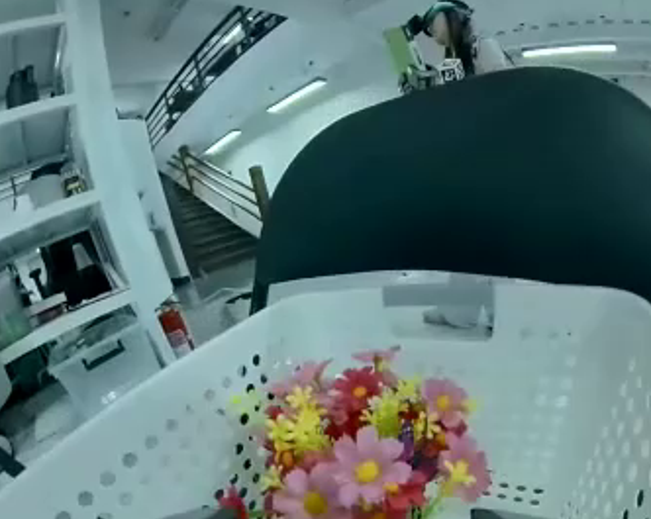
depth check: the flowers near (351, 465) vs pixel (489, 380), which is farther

Pixel (489, 380).

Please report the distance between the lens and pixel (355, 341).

0.230 meters.

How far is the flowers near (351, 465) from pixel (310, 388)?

0.058 meters.

